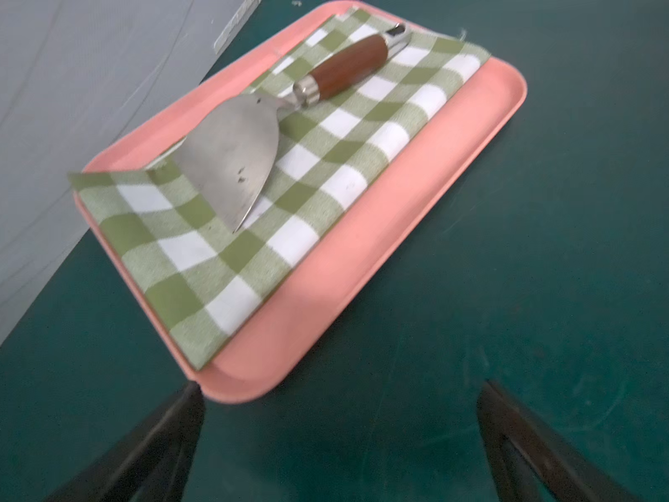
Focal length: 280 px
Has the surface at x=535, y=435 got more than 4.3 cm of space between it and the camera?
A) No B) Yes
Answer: B
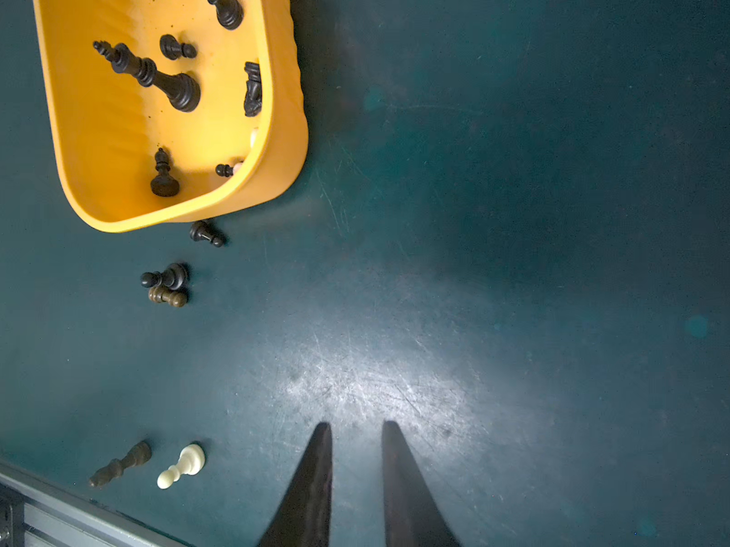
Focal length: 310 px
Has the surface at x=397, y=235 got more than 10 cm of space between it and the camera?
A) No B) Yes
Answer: B
